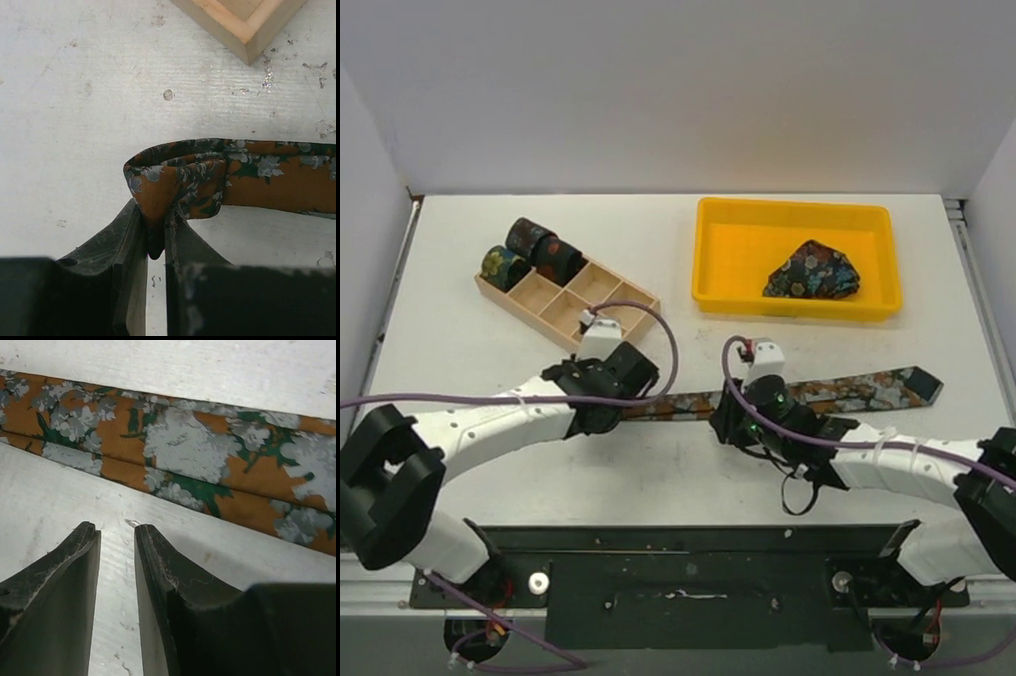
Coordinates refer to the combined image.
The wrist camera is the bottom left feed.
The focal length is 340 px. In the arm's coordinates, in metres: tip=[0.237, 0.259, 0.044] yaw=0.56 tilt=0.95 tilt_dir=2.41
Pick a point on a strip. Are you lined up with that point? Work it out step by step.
Strip: at (200, 449)
Where the gripper would land if lowered straight down: (144, 522)
Error right in the image ≈ 0.033 m
Error up in the image ≈ 0.037 m
Image right, in the arm's axes = (cos(yaw), sin(yaw)) = (cos(0.56), sin(0.56)) = (0.847, 0.531)
Image up, in the arm's axes = (-sin(yaw), cos(yaw)) = (-0.531, 0.847)
Move = error right · image right + error up · image up = 0.033 · (0.847, 0.531) + 0.037 · (-0.531, 0.847) = (0.008, 0.049) m
Target = tip + move = (0.237, 0.259) + (0.008, 0.049) = (0.245, 0.308) m
Length of the move = √(0.008² + 0.049²) = 0.050 m
Lined up (within 0.02 m)? 0.050 ≥ 0.02, so no
